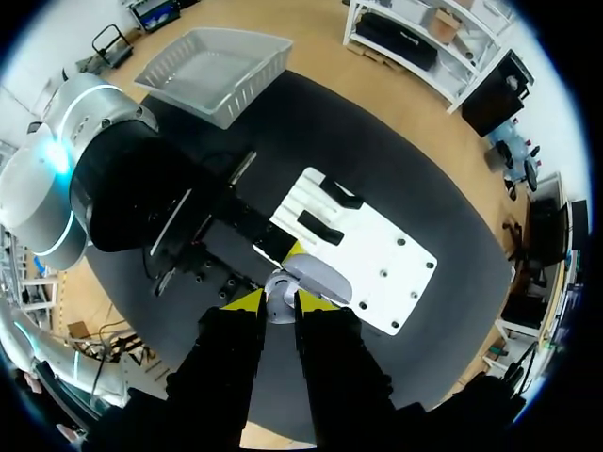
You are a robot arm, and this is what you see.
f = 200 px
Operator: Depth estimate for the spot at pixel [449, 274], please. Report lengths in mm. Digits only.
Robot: 289
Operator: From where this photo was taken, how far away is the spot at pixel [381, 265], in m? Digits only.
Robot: 0.292
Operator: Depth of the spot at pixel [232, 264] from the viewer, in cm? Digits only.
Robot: 30.5
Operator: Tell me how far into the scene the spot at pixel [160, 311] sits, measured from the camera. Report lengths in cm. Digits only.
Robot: 29.4
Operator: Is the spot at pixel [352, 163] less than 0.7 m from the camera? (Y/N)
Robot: Y
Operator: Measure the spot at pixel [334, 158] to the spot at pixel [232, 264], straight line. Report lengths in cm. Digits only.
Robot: 24.5
